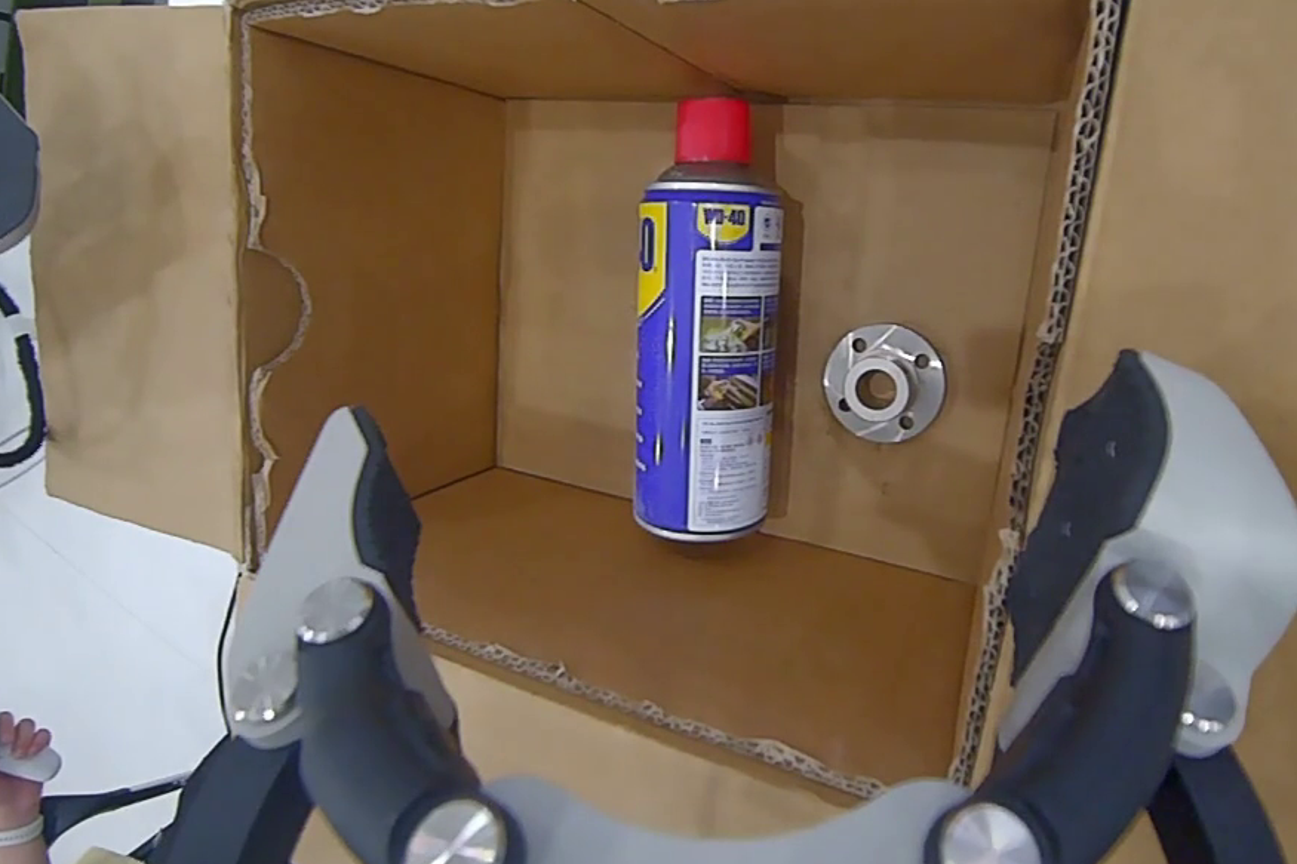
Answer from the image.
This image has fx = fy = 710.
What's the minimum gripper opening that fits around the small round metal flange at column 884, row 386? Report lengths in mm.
59 mm
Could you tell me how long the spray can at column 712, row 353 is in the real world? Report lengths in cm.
19.4 cm
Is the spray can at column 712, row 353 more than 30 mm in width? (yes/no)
yes
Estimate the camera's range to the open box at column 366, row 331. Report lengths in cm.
33.4 cm
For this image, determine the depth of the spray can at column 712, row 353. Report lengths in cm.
30.4 cm
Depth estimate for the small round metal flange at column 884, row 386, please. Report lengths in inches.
13.2 in
